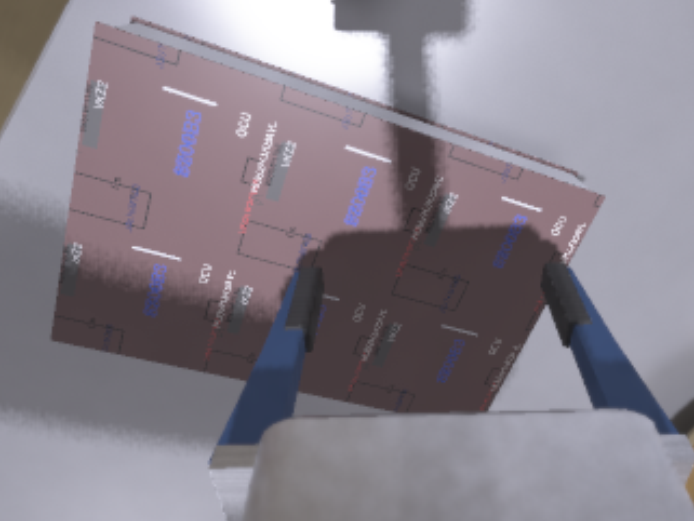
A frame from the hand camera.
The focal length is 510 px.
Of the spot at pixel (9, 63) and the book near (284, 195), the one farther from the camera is the spot at pixel (9, 63).
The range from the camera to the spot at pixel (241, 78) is 6.1 inches.
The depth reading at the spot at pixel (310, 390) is 8.6 inches.
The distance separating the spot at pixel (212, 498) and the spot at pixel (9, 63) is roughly 35.9 inches.
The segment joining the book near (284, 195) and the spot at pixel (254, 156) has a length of 0.6 inches.
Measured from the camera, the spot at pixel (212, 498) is 11.4 inches away.
